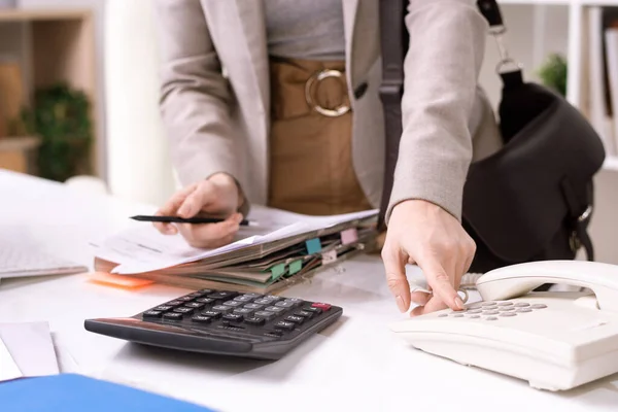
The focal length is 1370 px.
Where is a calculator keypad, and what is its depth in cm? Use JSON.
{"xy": [239, 314], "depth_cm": 111.3}
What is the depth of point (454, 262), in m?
1.172
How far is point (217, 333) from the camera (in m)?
1.080
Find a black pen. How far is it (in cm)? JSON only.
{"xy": [186, 219], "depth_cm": 132.4}
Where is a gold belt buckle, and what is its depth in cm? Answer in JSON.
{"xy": [312, 91], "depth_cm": 152.3}
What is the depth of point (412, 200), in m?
1.231
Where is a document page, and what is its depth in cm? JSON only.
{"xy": [177, 249], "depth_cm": 135.8}
